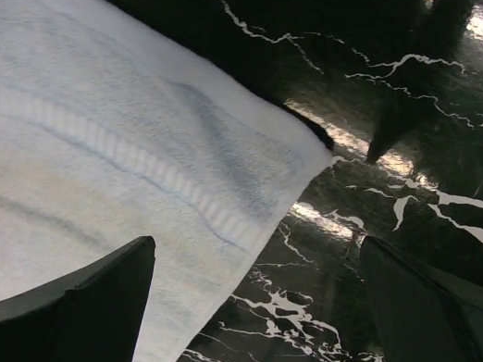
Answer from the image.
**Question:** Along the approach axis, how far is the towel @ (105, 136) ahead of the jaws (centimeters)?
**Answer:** approximately 6.8 centimeters

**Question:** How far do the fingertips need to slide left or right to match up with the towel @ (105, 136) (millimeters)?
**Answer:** 81 millimeters left

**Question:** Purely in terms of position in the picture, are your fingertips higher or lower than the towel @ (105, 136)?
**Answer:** lower

